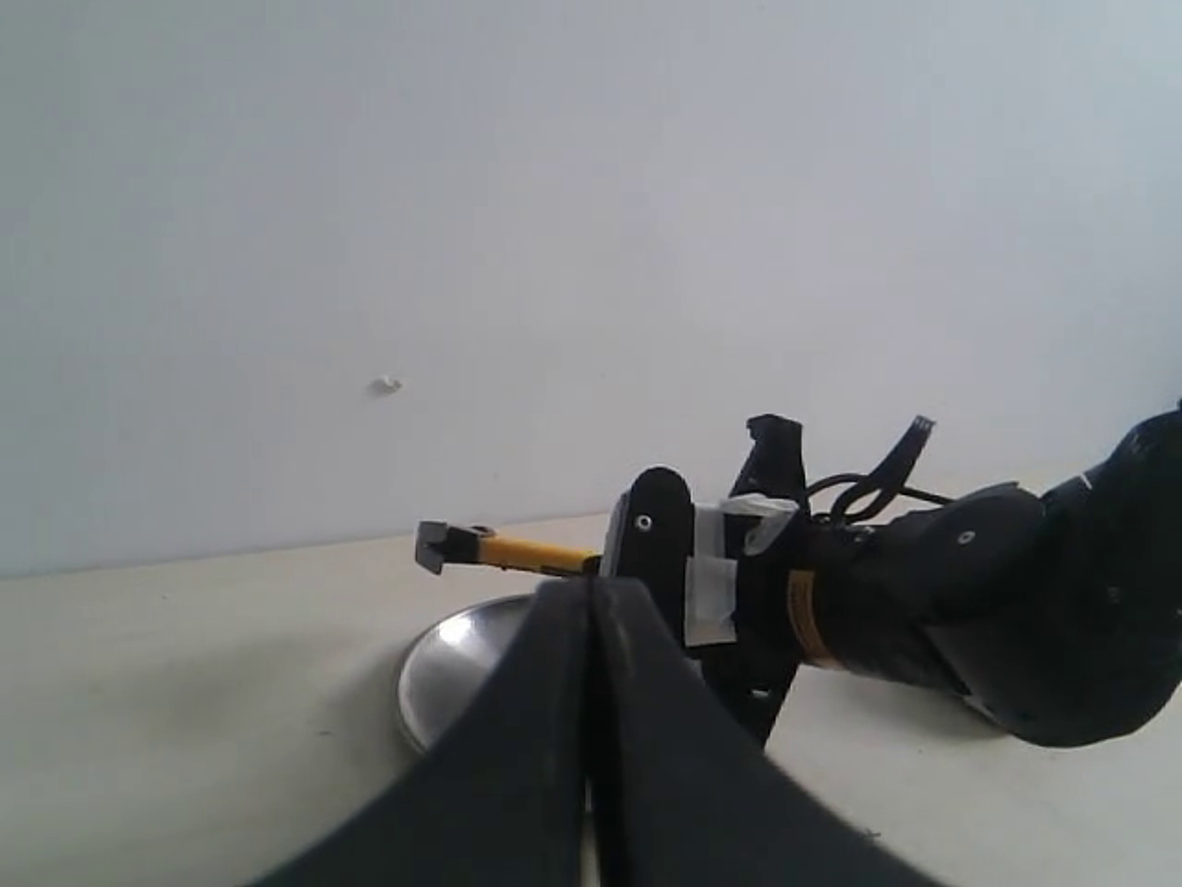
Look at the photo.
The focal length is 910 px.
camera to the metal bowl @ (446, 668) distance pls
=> 52.7 centimeters.
